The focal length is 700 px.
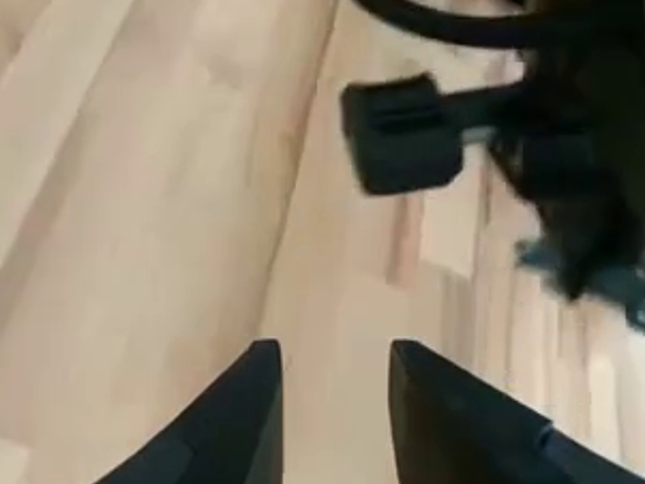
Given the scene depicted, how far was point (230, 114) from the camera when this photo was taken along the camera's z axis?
44.7 centimetres

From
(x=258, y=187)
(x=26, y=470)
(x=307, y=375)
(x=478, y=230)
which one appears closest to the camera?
(x=26, y=470)

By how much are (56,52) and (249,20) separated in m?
0.143

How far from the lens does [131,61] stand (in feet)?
1.414

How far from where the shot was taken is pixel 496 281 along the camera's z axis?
479 mm

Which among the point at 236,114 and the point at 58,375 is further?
the point at 236,114

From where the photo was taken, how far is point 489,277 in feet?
1.572

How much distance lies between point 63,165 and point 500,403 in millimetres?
343

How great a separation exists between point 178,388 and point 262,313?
0.066 meters

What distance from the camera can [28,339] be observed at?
32.8 centimetres

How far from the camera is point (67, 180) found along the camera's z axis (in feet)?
1.231

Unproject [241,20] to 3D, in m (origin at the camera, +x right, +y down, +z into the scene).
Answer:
(-0.058, -0.157, 0.489)

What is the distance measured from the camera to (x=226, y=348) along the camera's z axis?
37.1 centimetres

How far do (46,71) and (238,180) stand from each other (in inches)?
5.15

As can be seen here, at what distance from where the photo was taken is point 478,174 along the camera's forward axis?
1.709 feet

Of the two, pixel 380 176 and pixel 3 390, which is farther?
pixel 3 390

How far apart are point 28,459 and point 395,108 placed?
226 millimetres

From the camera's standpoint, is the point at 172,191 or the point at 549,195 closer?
the point at 549,195

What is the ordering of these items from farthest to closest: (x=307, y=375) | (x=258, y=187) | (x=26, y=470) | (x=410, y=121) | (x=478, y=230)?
1. (x=478, y=230)
2. (x=258, y=187)
3. (x=307, y=375)
4. (x=26, y=470)
5. (x=410, y=121)

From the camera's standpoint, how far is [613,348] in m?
0.500

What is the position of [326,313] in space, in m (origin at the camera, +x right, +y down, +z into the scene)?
(0.002, 0.042, 0.409)

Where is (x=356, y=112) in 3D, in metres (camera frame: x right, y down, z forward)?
(0.010, -0.041, 0.224)

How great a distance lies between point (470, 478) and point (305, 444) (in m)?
0.304
